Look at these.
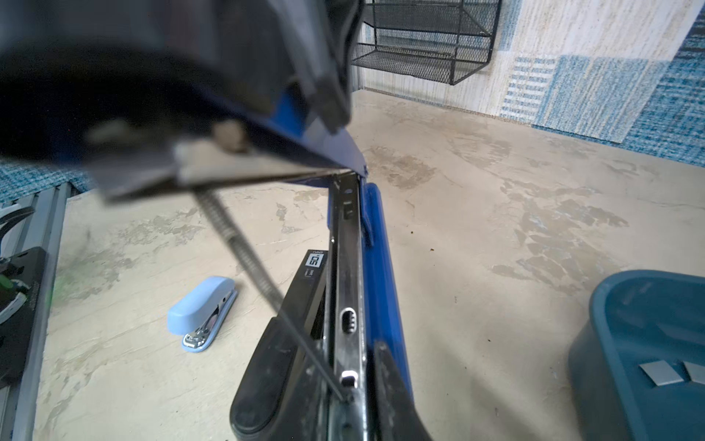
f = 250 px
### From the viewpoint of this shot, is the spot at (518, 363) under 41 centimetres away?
Yes

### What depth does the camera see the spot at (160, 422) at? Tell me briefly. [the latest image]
It's roughly 18.1 centimetres from the lens.

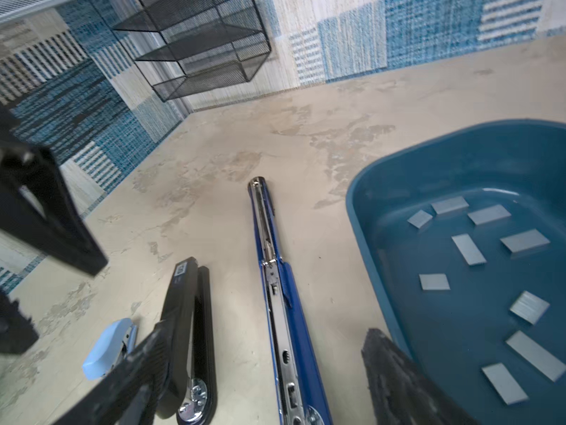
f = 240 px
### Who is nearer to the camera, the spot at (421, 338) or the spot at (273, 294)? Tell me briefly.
The spot at (421, 338) is closer to the camera.

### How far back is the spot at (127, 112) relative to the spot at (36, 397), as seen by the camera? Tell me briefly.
Depth difference is 40.5 centimetres.

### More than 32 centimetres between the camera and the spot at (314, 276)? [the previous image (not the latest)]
No

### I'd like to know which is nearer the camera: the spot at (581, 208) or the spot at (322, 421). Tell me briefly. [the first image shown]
The spot at (322, 421) is closest.

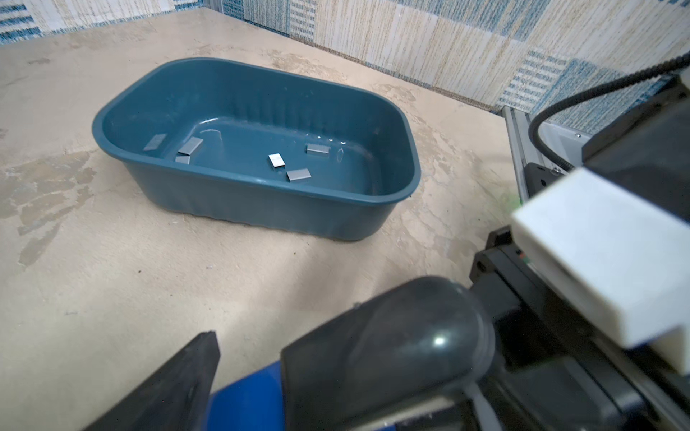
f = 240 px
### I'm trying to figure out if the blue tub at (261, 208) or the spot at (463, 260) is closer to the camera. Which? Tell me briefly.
The blue tub at (261, 208) is nearer the lens.

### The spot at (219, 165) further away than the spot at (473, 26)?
No

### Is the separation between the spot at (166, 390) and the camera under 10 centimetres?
Yes

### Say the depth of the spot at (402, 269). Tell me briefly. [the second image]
Close to 22.0 centimetres.

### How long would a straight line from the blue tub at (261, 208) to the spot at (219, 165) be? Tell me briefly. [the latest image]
Roughly 9.8 centimetres.

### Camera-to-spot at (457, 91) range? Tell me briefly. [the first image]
I'd estimate 57.5 centimetres.

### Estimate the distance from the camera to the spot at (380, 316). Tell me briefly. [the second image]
It's roughly 20.7 centimetres from the lens.

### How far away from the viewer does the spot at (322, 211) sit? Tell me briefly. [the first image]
The depth is 33.9 centimetres.

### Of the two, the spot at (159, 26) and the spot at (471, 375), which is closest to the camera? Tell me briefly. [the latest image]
I'd say the spot at (471, 375).

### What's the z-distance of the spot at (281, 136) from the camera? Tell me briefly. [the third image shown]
Looks like 29.7 centimetres.

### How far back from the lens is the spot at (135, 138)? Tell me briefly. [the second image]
About 69.5 centimetres from the camera.

